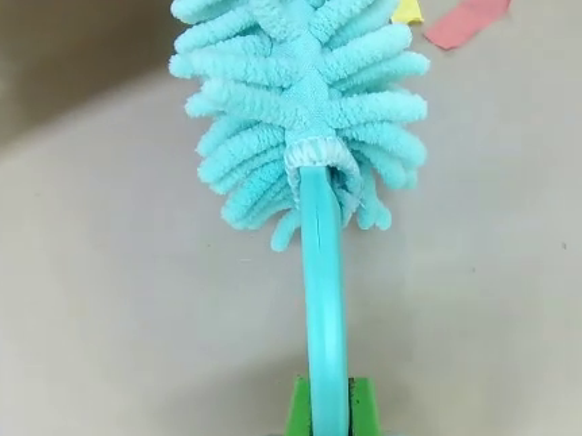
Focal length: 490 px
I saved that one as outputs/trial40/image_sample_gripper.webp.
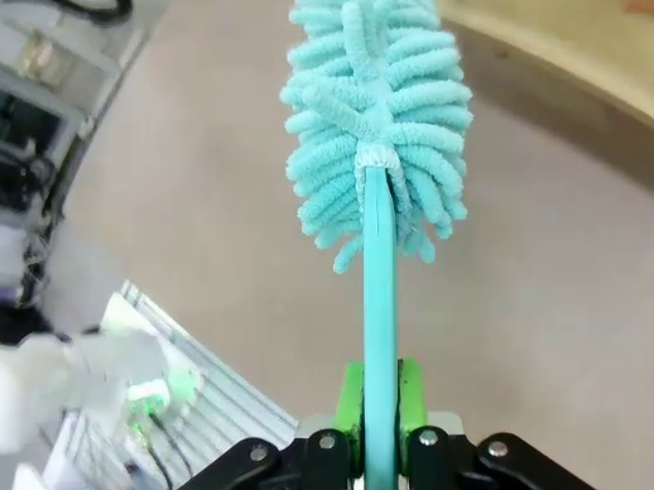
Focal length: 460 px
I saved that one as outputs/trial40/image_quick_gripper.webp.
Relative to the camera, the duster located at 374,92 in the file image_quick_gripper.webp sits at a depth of 12.9 cm.
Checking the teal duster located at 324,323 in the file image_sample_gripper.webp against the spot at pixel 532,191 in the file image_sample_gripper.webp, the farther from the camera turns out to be the spot at pixel 532,191 in the file image_sample_gripper.webp.
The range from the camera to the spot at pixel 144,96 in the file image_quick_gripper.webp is 64.8 cm.
